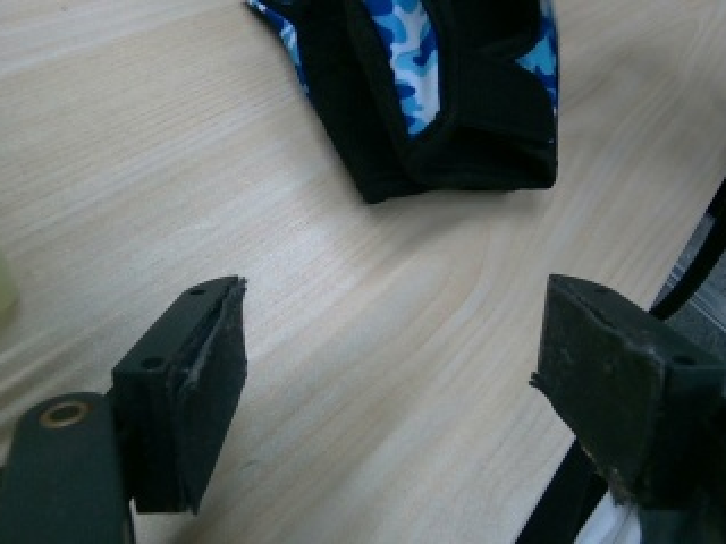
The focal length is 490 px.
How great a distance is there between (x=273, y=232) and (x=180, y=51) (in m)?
0.08

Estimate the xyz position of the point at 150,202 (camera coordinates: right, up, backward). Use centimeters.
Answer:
(-5.9, 1.9, -13.7)

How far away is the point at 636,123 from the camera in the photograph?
0.771ft

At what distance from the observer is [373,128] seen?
0.16m

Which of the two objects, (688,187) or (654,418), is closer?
(654,418)

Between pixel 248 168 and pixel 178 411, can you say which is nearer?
pixel 178 411

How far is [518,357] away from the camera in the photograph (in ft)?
0.49

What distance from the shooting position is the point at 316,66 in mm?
173

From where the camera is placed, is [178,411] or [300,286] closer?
[178,411]

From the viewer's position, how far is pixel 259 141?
0.16 metres

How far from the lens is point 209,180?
14.6cm

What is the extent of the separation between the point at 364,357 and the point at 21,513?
0.09 m

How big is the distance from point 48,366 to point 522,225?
150 millimetres

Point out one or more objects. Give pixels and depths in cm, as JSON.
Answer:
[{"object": "glove", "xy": [443, 91], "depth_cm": 14.1}]

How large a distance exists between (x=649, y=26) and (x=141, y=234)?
0.31 metres

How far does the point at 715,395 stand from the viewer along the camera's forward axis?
0.212 feet

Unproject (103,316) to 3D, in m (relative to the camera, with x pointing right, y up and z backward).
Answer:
(-0.063, -0.011, -0.118)

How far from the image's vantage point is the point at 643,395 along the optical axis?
68 millimetres
